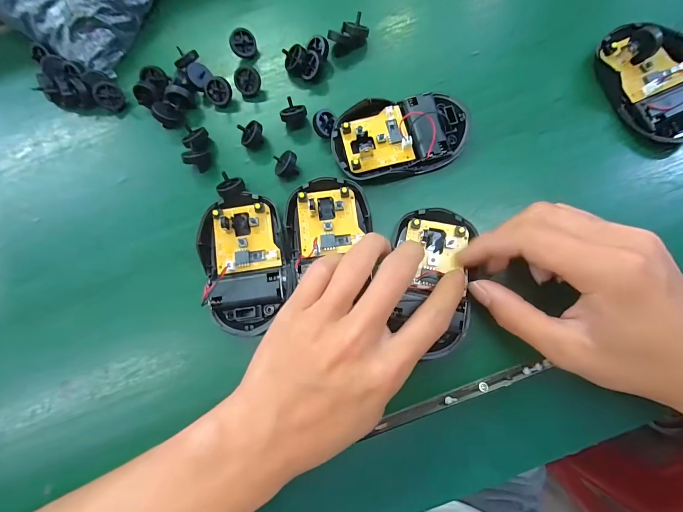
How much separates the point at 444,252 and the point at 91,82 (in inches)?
11.69

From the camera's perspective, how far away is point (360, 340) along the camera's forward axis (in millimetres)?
159

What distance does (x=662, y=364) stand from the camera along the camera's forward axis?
14.9cm

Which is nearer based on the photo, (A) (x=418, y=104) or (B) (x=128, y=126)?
(A) (x=418, y=104)

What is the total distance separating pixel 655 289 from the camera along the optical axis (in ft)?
0.47

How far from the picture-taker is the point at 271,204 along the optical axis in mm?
229

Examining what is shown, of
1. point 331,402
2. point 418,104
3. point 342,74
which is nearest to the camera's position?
point 331,402

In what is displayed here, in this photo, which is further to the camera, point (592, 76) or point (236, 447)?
point (592, 76)

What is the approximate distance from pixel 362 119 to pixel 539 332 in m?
0.18

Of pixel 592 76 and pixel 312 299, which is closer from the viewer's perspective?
pixel 312 299

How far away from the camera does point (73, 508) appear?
16.2 centimetres

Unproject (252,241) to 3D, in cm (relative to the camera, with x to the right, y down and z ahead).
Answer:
(-6.3, -1.0, 22.7)

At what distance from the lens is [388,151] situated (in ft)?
0.76

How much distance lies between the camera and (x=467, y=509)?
12.31 inches

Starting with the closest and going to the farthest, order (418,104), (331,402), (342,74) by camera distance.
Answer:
1. (331,402)
2. (418,104)
3. (342,74)

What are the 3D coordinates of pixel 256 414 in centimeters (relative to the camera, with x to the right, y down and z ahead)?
(-4.2, 7.9, 16.1)

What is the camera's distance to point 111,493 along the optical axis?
0.16 m

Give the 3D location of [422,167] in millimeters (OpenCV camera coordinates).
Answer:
(59, -64, 232)

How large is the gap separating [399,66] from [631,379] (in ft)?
0.84

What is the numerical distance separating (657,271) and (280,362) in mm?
183

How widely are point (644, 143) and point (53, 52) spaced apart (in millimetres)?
453

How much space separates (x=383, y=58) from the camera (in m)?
0.26

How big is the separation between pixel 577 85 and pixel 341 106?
17.9 cm
